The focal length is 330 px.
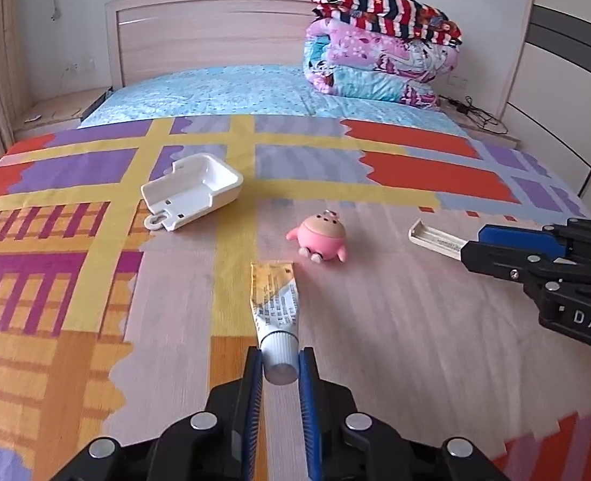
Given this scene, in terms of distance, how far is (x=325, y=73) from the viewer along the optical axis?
132.6 centimetres

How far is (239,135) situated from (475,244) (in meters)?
0.239

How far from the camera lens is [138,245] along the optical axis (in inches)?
7.77

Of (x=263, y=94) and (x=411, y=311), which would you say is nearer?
(x=411, y=311)

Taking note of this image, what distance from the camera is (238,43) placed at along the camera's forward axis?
1.504 metres

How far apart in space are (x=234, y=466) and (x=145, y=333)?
0.380ft

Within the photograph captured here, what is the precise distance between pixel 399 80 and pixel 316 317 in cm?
144.1

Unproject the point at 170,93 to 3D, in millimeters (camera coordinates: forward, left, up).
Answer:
(1274, 530, 659)

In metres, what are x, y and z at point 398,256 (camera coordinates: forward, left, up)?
(0.215, -0.069, -0.010)

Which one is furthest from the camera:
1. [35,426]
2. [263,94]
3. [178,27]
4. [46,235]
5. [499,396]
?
[178,27]

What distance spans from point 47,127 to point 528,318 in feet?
5.881

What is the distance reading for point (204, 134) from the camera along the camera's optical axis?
0.314 metres

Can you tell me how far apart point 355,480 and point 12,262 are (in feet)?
0.814

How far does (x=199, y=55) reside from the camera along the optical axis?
4.946 feet

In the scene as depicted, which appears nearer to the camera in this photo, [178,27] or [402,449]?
[402,449]

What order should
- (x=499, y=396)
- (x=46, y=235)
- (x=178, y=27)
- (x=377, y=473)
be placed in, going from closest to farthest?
(x=377, y=473)
(x=499, y=396)
(x=46, y=235)
(x=178, y=27)

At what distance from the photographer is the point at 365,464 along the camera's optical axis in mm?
57

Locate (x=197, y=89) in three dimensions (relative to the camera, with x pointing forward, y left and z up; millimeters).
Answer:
(1311, 418, 678)

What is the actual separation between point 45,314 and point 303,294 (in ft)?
0.509

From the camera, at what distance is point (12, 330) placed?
13.7cm

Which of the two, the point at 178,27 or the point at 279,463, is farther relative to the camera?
the point at 178,27

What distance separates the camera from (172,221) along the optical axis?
21.0cm

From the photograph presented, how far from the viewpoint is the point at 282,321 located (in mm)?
127
